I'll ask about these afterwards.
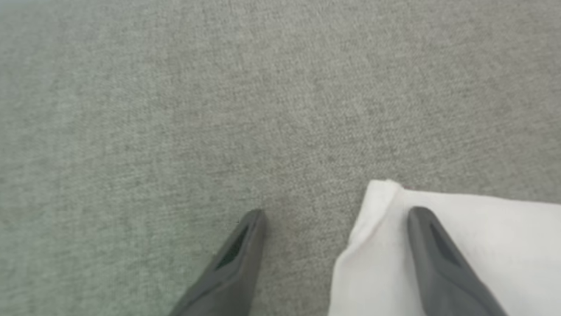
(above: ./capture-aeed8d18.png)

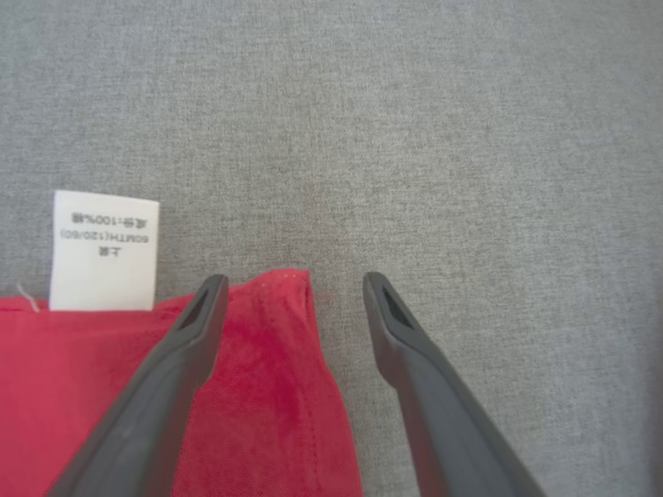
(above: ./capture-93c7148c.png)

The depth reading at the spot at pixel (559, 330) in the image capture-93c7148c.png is 13.0cm.
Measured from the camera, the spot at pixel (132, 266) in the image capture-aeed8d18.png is 11.3cm away.
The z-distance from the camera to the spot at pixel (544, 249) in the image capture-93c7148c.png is 13.7cm.
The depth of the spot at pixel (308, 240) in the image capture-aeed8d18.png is 10.6cm.
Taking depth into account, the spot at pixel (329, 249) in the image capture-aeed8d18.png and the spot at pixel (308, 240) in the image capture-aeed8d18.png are 0.7cm apart.
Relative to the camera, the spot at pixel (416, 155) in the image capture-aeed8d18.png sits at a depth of 11.8cm.
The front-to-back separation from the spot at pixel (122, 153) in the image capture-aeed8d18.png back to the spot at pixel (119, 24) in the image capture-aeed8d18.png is 2.2cm.
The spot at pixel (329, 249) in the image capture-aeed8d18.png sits 10.3cm from the camera.
